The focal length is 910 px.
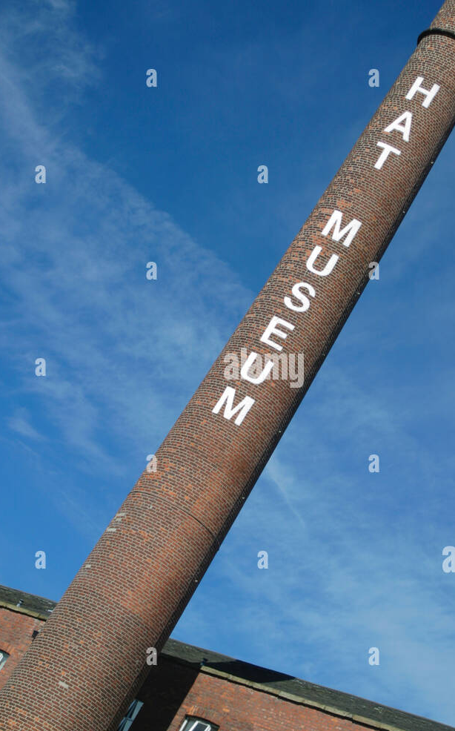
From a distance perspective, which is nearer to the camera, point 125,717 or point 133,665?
point 133,665

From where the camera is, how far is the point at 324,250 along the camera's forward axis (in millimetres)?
20645

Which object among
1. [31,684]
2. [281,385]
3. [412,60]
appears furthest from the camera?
[412,60]

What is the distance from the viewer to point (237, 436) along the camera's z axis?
18682 millimetres

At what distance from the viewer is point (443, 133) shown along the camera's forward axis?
74.6ft

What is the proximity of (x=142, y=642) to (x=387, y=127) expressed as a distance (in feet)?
44.0

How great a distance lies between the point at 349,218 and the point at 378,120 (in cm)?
330

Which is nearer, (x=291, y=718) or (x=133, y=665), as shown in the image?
(x=133, y=665)

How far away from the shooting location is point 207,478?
59.7ft

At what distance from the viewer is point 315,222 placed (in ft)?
70.0

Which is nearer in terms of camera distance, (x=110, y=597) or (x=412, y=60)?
(x=110, y=597)

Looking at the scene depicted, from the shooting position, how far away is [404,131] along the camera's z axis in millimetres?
22189

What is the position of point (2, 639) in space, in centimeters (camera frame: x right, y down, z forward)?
(-597, 727, 2417)

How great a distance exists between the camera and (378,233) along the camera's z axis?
2125 cm

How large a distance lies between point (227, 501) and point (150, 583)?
7.86 feet

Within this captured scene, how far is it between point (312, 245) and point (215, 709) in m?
11.3

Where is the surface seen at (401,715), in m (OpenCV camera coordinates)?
(4.80, 9.66, 24.69)

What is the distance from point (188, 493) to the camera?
18004 mm

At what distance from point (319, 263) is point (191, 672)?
10.5 meters

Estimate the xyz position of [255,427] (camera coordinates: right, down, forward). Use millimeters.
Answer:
(580, 1290, 18940)

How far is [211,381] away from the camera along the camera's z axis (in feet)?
64.1

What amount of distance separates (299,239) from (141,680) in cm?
1036

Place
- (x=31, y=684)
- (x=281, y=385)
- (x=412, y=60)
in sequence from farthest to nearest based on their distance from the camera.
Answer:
(x=412, y=60)
(x=281, y=385)
(x=31, y=684)
